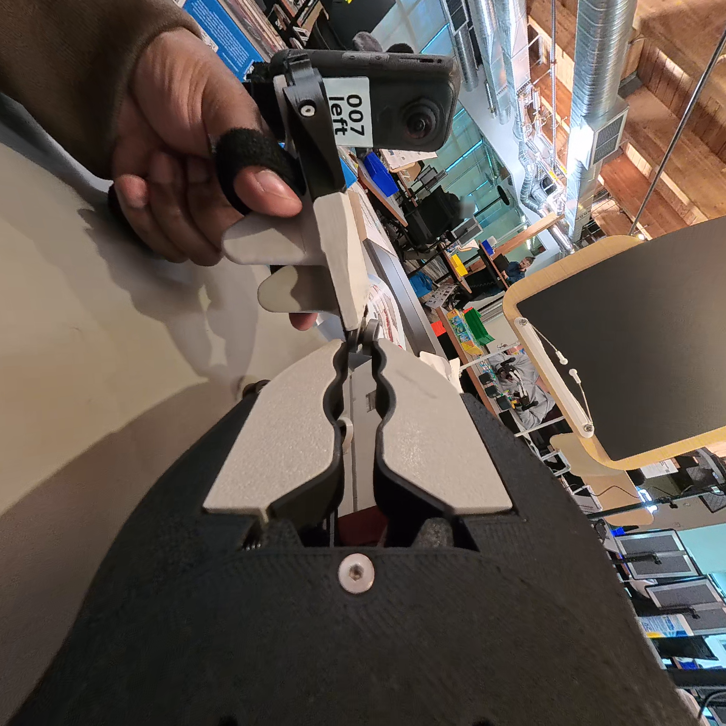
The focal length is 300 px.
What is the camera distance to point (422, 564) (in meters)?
0.051

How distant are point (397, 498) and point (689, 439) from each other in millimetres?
585

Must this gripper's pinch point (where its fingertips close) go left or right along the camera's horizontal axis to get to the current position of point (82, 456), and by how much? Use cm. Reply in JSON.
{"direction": "left", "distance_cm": 10.8}

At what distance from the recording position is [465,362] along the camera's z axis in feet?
5.535

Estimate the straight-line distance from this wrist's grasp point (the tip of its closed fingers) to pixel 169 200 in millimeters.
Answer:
122

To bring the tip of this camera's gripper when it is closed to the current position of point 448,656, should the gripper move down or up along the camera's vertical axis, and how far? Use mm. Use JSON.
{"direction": "down", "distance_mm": 49}

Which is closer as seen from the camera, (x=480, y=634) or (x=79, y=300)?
(x=480, y=634)

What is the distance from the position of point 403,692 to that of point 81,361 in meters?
0.164

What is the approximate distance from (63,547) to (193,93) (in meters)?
0.186

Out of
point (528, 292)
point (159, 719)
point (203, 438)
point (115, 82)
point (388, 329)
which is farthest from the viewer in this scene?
point (528, 292)

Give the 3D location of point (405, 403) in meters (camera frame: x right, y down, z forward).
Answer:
(0.013, 0.012, 0.091)

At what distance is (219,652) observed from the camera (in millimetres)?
42

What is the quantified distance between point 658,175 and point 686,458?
3.451 meters

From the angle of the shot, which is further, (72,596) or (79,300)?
(79,300)

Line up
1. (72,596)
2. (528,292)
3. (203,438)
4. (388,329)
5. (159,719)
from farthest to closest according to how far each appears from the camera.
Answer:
(528,292) → (388,329) → (72,596) → (203,438) → (159,719)

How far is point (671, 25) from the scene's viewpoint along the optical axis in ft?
8.219

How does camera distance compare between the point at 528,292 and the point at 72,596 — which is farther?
the point at 528,292

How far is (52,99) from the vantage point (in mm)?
138

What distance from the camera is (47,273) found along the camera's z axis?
138 millimetres

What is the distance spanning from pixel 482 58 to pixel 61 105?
716.3cm

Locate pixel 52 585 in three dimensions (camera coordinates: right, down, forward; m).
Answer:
(-0.100, 0.071, 0.098)

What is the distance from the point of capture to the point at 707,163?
3202 mm

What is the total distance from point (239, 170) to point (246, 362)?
11.8 centimetres

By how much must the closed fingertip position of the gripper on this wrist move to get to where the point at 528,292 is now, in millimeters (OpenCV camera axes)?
(294, -117, 394)

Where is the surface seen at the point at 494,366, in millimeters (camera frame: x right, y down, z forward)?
(934, 25, 2160)

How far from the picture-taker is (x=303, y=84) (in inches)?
5.16

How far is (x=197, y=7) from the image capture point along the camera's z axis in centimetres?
28.4
